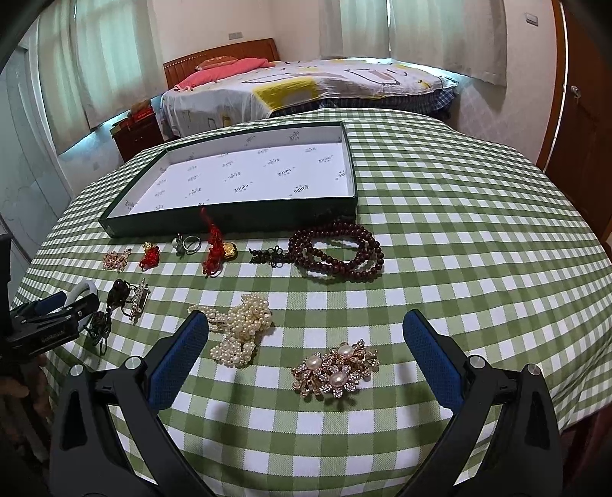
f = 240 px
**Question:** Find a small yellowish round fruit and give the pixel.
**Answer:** small yellowish round fruit not visible

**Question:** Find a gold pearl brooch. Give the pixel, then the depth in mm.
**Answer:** (337,373), 117 millimeters

